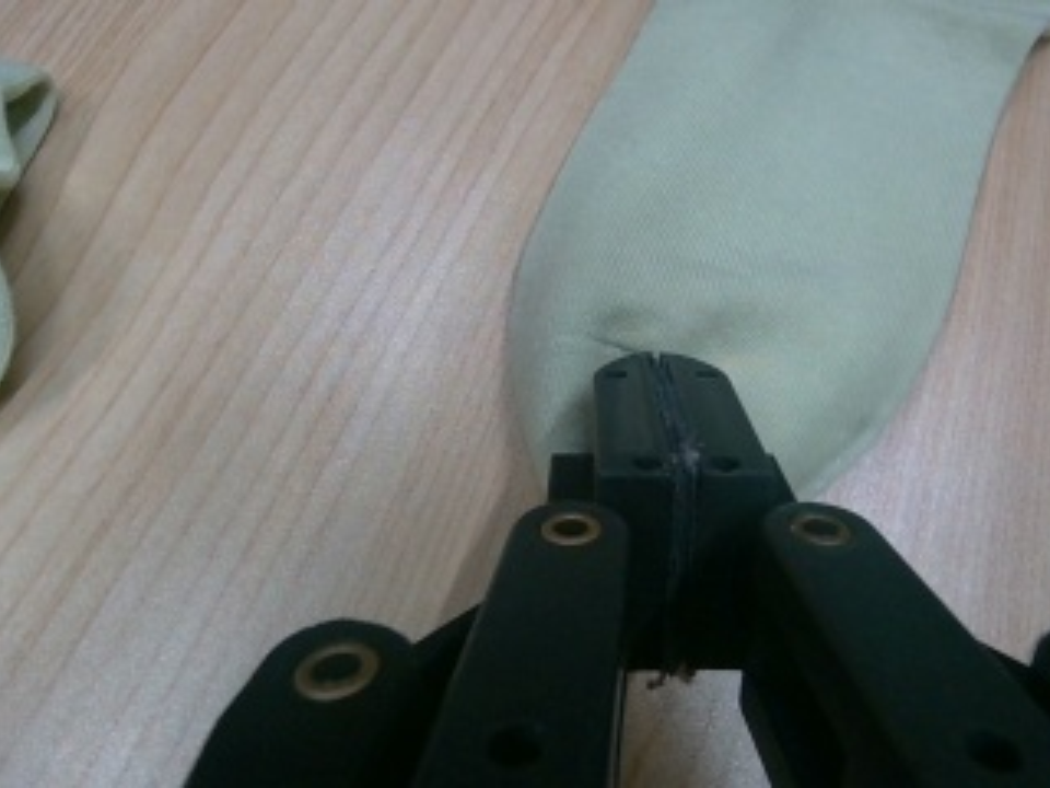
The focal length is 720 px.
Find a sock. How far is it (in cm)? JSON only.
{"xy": [779, 211], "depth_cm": 13.2}
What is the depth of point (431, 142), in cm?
13.8
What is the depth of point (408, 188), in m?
0.133
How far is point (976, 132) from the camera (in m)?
0.143
